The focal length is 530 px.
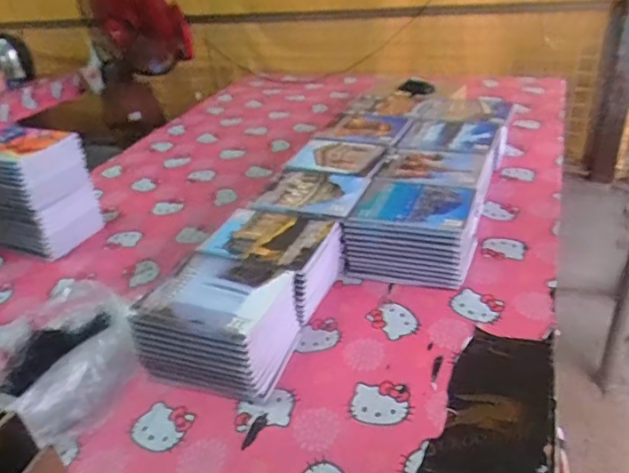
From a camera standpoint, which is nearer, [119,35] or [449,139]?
[449,139]

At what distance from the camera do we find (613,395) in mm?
1811

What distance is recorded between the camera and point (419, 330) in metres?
0.850

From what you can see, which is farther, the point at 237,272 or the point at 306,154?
the point at 306,154

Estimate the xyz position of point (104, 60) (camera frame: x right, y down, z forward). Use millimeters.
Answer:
(-1047, -874, 2639)

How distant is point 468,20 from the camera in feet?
6.350

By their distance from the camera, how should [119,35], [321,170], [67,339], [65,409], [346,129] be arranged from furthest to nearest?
[119,35] → [346,129] → [321,170] → [67,339] → [65,409]

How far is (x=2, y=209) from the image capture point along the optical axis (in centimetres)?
111.4

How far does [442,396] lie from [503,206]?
56.9cm

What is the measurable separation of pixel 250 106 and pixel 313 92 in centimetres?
23.7

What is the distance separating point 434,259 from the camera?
0.928 m

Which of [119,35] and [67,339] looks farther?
[119,35]

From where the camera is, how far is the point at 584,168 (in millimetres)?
2221

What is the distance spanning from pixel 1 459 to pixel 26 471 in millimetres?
34

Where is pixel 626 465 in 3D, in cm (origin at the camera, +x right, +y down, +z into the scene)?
(96.2, 70.5, 163.2)

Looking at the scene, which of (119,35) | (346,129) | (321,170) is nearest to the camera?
(321,170)

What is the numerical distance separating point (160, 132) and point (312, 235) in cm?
109.7

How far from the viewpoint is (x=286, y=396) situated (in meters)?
0.754

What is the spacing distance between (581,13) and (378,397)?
1883mm

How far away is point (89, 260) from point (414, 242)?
0.693 metres

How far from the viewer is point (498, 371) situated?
76.6 cm

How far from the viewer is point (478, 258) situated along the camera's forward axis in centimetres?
99.7

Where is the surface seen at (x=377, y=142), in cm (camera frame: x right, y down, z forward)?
(14.2, -21.3, 120.3)
